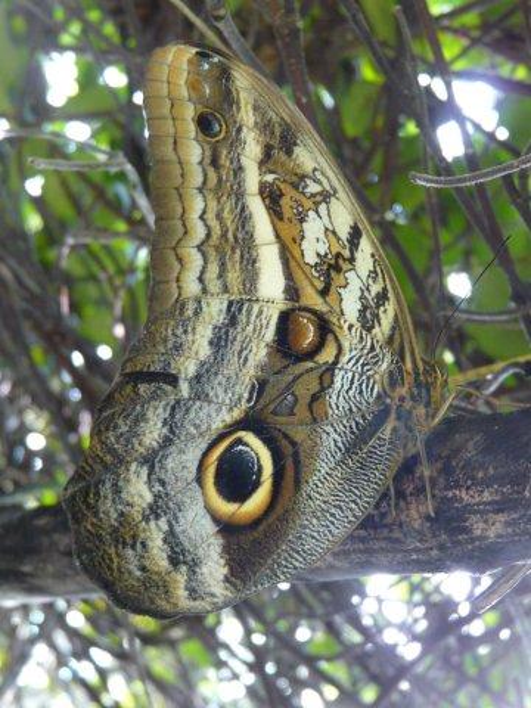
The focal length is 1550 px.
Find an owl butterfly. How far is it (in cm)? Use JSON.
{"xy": [247, 359], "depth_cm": 25.4}
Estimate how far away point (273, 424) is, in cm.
25.7
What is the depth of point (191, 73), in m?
0.242
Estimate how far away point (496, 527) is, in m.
0.236
